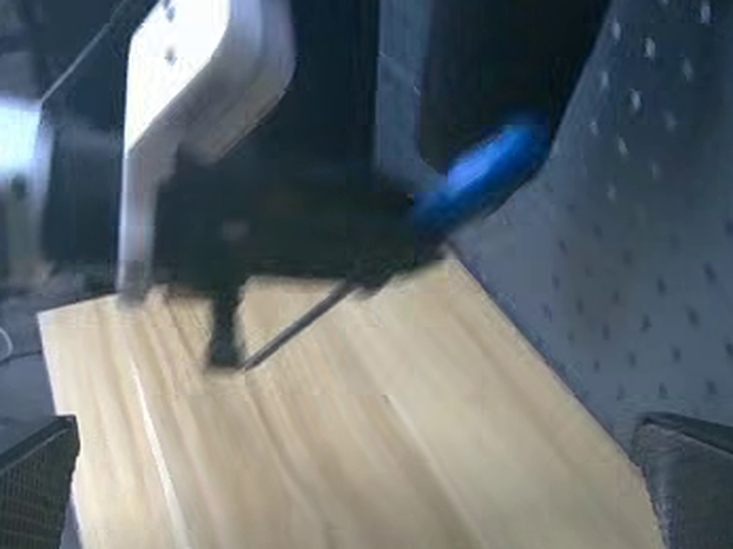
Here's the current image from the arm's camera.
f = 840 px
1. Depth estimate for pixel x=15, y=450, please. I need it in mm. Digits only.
81
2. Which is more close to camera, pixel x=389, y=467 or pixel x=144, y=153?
pixel x=144, y=153
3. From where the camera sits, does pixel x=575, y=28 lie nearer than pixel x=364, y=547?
yes
